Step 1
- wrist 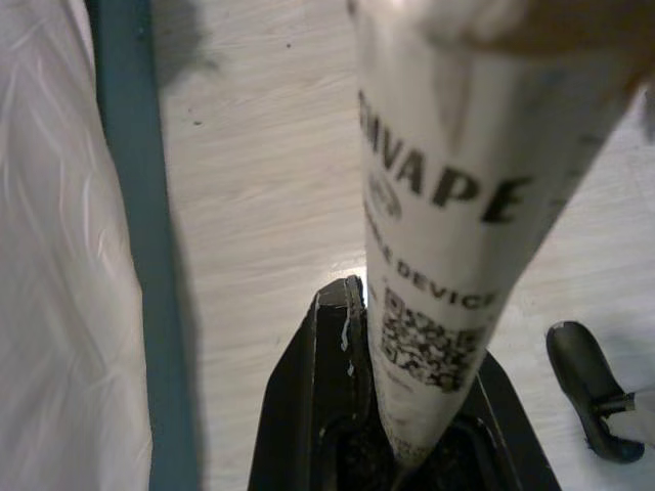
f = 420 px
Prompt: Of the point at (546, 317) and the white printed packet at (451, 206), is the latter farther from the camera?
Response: No

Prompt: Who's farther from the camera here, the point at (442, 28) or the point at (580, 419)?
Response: The point at (580, 419)

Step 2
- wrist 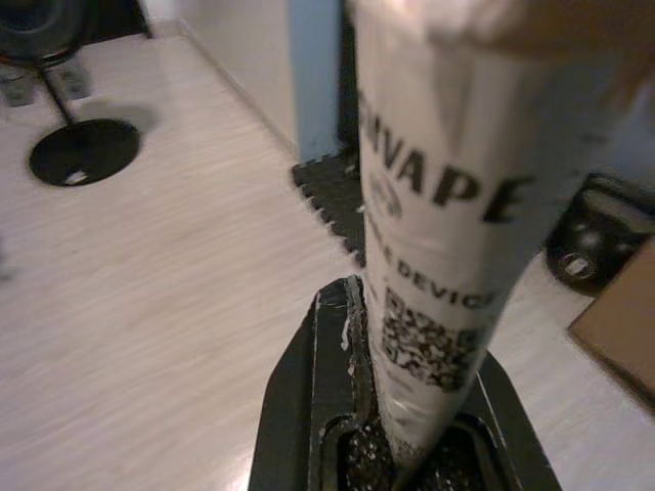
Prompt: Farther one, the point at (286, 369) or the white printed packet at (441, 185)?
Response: The point at (286, 369)

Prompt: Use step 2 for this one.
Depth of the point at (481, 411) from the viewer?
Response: Around 62 mm

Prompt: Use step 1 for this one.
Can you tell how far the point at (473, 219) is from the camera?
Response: Around 44 mm

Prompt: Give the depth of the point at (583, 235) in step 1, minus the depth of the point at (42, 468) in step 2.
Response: -187 mm

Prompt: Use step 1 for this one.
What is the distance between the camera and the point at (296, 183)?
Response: Around 742 mm

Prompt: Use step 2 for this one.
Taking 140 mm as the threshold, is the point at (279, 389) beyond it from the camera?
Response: No

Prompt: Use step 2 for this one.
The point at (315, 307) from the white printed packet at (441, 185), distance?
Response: Around 53 mm

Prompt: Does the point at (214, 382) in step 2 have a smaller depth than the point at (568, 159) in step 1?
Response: No

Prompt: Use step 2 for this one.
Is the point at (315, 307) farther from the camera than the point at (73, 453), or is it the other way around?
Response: The point at (73, 453)

